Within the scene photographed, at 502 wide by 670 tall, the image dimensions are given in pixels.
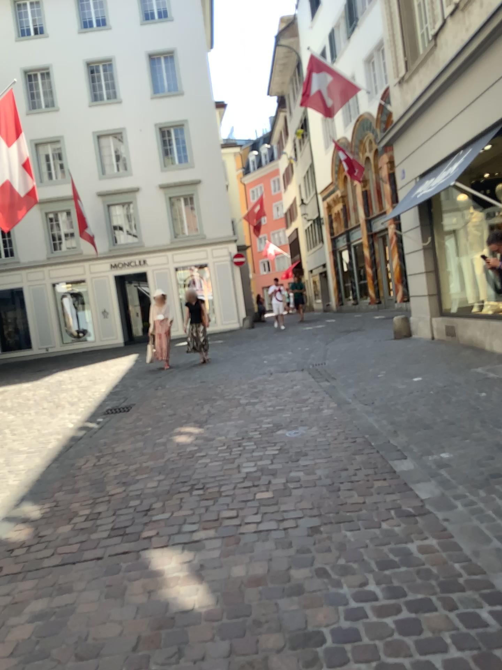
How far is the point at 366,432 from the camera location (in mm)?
4758

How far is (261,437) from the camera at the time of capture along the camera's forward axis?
16.0ft

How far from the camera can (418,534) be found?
109 inches

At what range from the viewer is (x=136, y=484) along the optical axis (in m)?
4.03

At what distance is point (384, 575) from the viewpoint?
2.40 m

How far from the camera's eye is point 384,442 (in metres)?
4.40

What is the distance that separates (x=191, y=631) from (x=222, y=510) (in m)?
1.18

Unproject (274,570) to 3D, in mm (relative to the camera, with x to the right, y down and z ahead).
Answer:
(103, 1079, 2525)

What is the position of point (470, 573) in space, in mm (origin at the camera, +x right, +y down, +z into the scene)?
(932, 1023, 2367)

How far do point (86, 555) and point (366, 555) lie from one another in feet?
4.86

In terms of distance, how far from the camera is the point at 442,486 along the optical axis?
3354 millimetres

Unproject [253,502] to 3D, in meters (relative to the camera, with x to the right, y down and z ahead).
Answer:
(0.01, 1.03, 3.38)

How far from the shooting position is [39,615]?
2.42 m

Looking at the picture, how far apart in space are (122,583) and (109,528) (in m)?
0.75

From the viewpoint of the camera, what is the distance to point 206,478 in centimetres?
392
